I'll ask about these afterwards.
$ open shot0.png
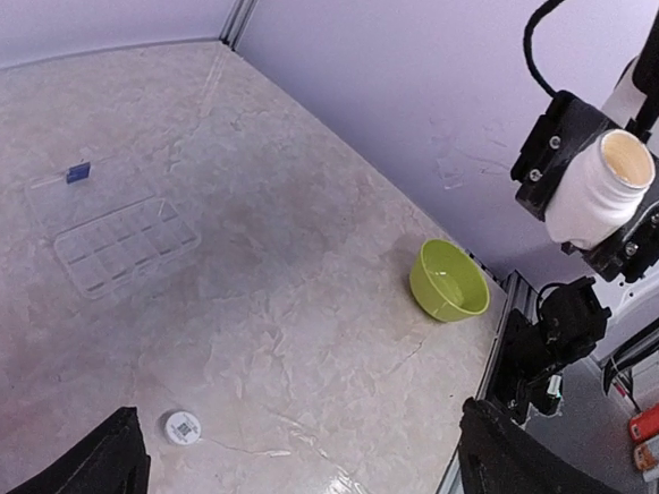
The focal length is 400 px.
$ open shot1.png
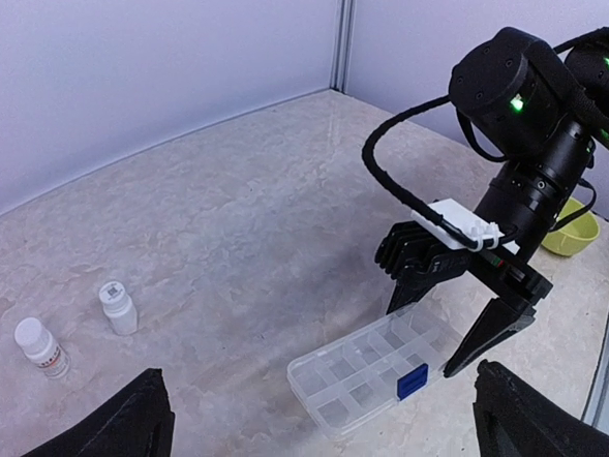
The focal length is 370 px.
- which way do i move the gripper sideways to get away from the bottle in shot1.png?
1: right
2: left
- 1
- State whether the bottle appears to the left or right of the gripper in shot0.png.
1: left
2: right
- 2
